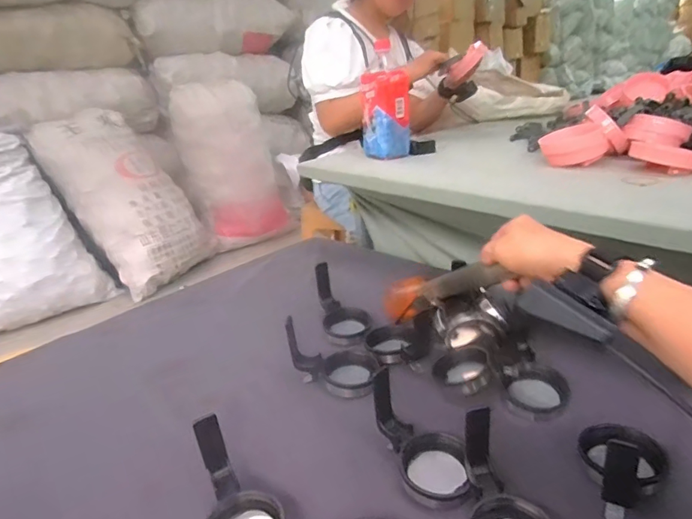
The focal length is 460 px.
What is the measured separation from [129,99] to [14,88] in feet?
1.508

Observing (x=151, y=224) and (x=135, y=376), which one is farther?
(x=151, y=224)

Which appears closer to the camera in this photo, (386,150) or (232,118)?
(386,150)

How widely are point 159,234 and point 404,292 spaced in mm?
1558

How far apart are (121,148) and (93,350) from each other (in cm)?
142.9

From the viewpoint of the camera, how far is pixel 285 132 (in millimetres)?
2663

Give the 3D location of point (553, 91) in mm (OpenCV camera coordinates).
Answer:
(594, -482, 1314)

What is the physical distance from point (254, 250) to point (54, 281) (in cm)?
87.0

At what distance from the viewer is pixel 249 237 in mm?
2294

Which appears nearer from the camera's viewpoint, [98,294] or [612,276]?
[612,276]

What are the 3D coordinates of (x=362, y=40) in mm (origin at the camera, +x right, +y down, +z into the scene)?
(43, -560, 1178)

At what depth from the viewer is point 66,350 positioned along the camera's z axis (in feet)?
2.324

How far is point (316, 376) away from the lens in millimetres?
570

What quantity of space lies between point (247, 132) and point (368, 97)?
138.3 cm

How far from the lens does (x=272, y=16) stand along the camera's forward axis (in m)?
2.534

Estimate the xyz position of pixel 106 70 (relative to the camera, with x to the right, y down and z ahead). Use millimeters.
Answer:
(-1107, -875, 2144)

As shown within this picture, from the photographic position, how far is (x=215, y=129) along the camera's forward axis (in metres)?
2.125

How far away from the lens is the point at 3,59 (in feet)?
6.648

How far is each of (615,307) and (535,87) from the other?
1.209 metres

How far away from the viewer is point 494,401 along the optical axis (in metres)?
0.509

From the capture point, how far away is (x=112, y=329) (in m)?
0.745

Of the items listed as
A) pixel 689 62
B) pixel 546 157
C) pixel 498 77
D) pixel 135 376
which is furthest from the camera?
pixel 689 62

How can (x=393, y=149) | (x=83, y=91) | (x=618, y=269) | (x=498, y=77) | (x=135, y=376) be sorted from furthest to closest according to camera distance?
(x=83, y=91) > (x=498, y=77) > (x=393, y=149) > (x=135, y=376) > (x=618, y=269)
